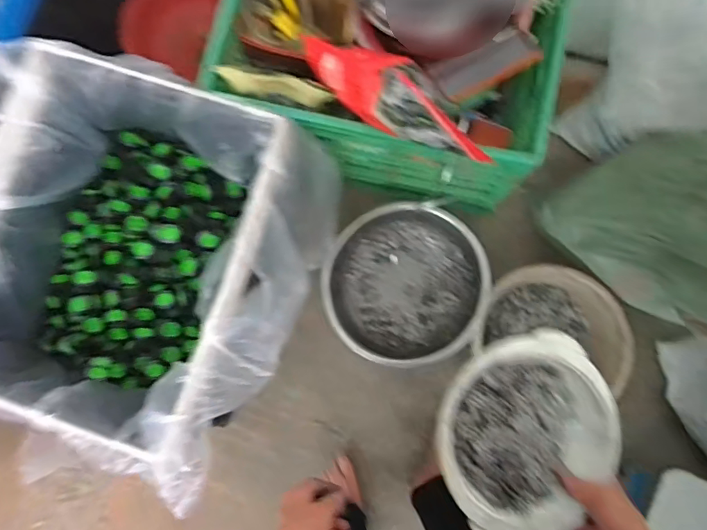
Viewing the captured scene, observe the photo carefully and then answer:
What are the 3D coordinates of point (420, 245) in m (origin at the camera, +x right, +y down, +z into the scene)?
(0.161, -0.046, 1.260)

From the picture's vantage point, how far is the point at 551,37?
3.042 ft

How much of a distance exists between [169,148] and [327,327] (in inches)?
21.25

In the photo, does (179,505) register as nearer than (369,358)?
Yes

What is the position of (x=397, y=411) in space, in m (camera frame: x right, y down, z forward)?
(0.098, 0.329, 1.175)

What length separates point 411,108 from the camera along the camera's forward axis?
0.793m

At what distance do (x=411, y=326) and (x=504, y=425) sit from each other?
0.615 meters

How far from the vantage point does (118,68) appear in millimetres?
955

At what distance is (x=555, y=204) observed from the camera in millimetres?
1073

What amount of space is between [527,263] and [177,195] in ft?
2.691

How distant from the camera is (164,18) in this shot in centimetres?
132.0

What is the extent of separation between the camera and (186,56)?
136.7 centimetres

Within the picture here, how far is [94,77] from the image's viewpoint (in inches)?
37.89

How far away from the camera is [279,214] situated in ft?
3.051

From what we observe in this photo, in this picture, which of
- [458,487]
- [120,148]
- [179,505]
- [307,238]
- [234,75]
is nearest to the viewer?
[458,487]

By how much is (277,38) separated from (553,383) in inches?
31.77

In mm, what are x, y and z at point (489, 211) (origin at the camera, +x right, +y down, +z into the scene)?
(308, -120, 1183)

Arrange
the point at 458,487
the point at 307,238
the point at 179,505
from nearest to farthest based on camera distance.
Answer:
the point at 458,487 → the point at 179,505 → the point at 307,238

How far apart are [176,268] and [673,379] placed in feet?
3.515

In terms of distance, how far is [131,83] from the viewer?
0.959 metres

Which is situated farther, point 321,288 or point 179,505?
point 321,288

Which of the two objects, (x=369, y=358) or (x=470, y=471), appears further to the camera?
(x=369, y=358)

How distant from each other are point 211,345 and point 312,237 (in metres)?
0.342
